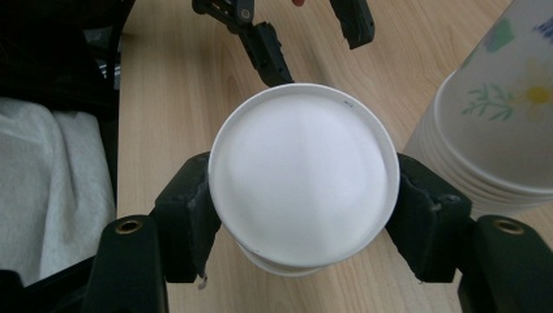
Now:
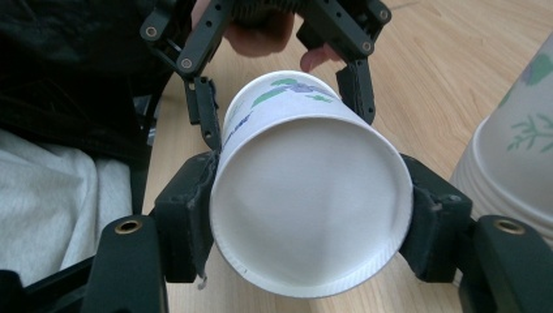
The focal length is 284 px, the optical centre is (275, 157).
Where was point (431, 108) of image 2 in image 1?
[406, 48]
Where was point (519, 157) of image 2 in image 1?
[472, 122]
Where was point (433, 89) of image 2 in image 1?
[411, 25]
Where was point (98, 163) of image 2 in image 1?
[59, 118]
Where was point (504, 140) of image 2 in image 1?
[460, 104]
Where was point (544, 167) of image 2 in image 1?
[491, 134]
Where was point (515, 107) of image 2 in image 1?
[474, 72]
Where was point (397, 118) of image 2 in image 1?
[372, 59]
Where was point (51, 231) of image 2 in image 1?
[25, 192]
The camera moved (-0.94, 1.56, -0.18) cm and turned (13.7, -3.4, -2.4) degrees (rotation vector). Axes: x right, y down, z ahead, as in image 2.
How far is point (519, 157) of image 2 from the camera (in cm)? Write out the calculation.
Match in image 1: (472, 122)
Lens distortion: small
Without the rotation = (472, 122) rotated by (-13.7, 3.4, 2.4) degrees = (499, 199)
Shift in y = 199 − 157 = 42 px
Pixels from centre = 199 − 157 = 42 px
Depth = (focal length × move down − pixels from centre × move ahead) / shift = (284 × 1.56 − 42 × (-0.18)) / 42 = (443.04 − (-7.56)) / 42 = 450.6 / 42 = 10.7 cm
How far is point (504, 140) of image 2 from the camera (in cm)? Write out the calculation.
Match in image 1: (460, 104)
Lens distortion: small
Without the rotation = (460, 104) rotated by (-13.7, 3.4, 2.4) degrees = (483, 180)
Shift in y = 180 − 140 = 40 px
Pixels from centre = 180 − 157 = 23 px
Depth = (focal length × move down − pixels from centre × move ahead) / shift = (284 × 1.56 − 23 × (-0.18)) / 40 = (443.04 − (-4.14)) / 40 = 447.18 / 40 = 11.2 cm
